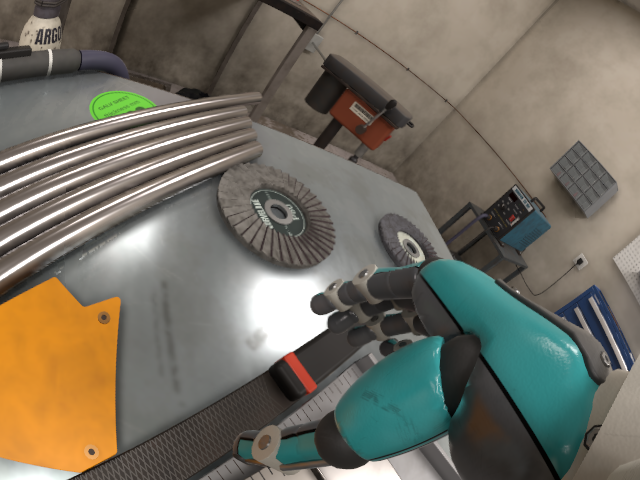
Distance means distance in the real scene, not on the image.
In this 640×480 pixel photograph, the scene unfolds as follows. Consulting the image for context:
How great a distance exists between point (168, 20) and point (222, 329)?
7.225ft

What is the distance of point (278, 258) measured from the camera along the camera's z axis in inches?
8.71

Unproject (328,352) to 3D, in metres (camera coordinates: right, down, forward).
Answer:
(0.005, 0.067, 0.186)

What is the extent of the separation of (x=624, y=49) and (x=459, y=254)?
2.181 m

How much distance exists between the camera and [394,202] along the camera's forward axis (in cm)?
42.1

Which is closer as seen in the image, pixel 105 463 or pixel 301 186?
pixel 105 463

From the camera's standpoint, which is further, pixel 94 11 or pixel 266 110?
pixel 266 110

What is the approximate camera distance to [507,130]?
7.281 feet

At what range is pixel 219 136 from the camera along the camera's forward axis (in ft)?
0.848

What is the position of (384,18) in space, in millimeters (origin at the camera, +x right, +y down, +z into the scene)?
(456, -1567, 1906)

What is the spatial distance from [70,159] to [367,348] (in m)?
0.238

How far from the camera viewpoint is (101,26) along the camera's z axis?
1.430 metres

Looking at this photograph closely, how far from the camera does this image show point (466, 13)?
1.924 metres

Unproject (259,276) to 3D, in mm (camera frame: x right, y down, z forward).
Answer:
(-40, 24, 211)

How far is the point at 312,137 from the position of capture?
8.604ft

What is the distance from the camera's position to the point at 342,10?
5.948ft

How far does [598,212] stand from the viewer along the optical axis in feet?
5.152

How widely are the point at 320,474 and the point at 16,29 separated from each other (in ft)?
8.874

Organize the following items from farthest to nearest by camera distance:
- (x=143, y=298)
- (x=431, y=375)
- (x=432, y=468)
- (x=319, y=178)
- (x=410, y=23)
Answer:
(x=410, y=23), (x=319, y=178), (x=432, y=468), (x=143, y=298), (x=431, y=375)

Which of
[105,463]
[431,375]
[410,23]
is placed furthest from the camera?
[410,23]

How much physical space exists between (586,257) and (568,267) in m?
0.145

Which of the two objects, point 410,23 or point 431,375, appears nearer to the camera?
point 431,375

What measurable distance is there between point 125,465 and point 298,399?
96mm
